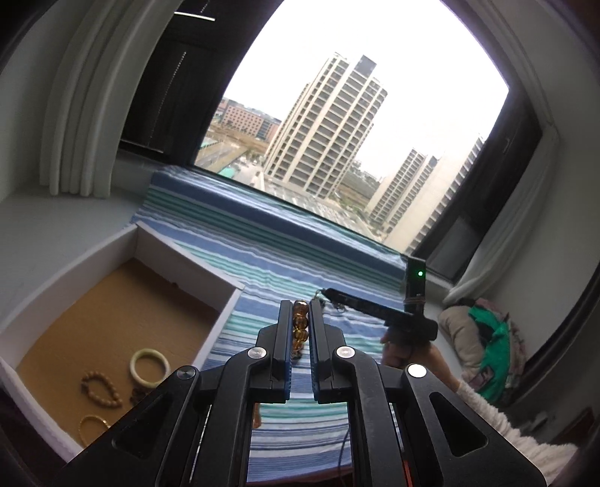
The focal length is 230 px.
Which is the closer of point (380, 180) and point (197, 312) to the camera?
point (197, 312)

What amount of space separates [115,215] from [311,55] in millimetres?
910

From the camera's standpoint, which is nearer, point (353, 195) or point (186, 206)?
point (186, 206)

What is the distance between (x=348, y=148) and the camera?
3.005 ft

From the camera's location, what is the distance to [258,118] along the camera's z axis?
793mm

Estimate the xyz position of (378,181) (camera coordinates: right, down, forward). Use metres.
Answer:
(0.381, -0.315, 1.029)

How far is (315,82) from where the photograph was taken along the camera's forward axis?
0.74 meters

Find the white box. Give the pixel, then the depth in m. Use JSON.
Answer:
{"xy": [187, 262], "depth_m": 0.474}

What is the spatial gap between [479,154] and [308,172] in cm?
103.0

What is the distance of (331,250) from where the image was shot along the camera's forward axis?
0.96 m

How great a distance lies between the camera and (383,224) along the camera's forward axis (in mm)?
1162

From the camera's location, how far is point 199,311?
489mm

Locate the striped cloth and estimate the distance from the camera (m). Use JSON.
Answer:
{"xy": [269, 258], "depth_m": 0.819}

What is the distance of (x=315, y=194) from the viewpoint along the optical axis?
101.3cm

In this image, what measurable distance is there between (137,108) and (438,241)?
1709 mm

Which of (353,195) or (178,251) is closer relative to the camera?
(178,251)

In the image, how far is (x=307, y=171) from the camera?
37.49 inches

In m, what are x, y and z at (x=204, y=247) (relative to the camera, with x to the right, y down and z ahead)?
(-0.291, 0.000, 0.684)

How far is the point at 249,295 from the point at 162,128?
0.71 meters
